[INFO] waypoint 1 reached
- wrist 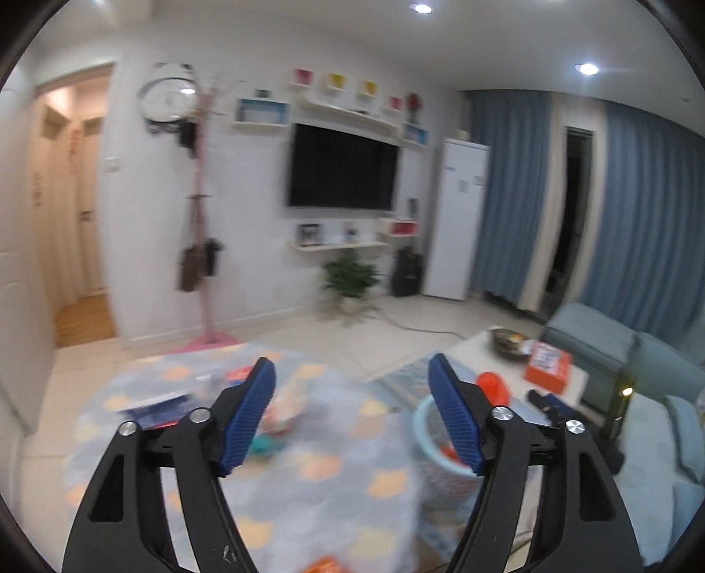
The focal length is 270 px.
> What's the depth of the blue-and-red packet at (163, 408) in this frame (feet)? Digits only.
1.0
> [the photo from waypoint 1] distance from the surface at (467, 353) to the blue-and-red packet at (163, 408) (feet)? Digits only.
4.0
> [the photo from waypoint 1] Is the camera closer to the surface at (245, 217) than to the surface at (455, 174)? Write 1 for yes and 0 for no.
1
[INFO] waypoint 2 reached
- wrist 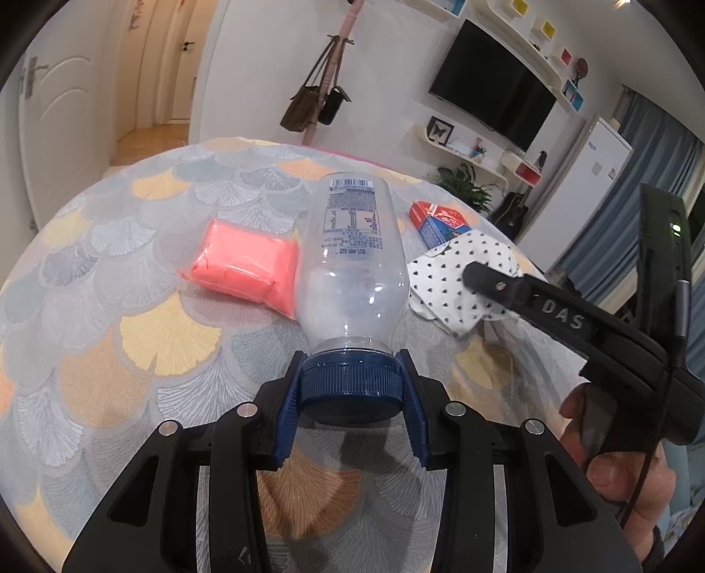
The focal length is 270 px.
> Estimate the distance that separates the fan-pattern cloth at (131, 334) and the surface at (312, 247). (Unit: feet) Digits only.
0.3
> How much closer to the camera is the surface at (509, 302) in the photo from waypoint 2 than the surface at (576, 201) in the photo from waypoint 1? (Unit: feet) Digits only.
6.0
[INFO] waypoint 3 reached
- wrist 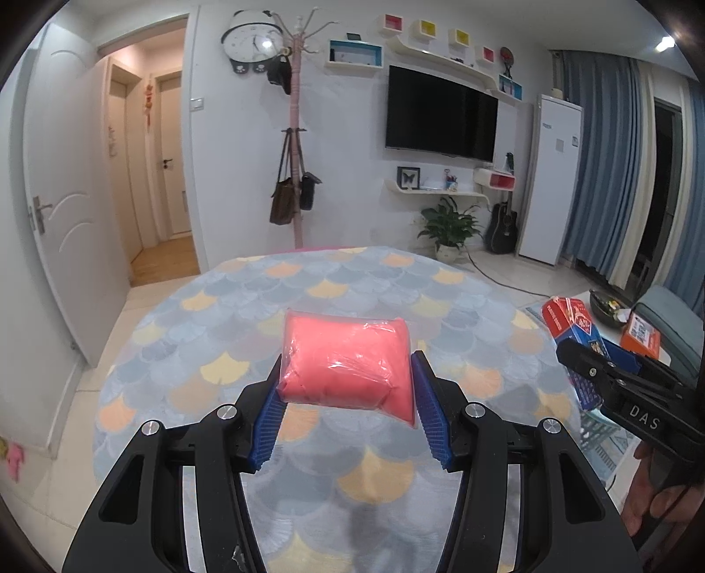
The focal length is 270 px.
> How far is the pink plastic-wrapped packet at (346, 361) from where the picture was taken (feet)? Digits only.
0.3
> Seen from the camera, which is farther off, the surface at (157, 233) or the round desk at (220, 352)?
surface at (157, 233)
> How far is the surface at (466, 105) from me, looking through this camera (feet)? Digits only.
5.3
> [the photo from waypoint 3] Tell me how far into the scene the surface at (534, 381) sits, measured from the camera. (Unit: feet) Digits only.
0.8
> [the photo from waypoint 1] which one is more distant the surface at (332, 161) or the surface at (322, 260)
surface at (322, 260)
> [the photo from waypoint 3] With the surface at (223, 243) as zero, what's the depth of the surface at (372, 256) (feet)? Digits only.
-3.9
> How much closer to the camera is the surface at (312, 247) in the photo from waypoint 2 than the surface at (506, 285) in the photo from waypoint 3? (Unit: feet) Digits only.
5.8
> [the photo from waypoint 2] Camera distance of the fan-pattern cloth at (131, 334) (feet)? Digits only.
0.3
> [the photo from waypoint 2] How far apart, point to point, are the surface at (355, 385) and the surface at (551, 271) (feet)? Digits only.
10.2
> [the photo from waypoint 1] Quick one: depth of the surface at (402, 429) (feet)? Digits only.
1.3
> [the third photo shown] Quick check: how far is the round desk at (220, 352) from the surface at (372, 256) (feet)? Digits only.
1.0
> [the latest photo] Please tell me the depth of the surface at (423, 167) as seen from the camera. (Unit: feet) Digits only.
6.1
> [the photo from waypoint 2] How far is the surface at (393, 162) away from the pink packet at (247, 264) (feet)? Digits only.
6.0
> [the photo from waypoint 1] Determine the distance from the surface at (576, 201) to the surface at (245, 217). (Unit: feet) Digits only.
10.1
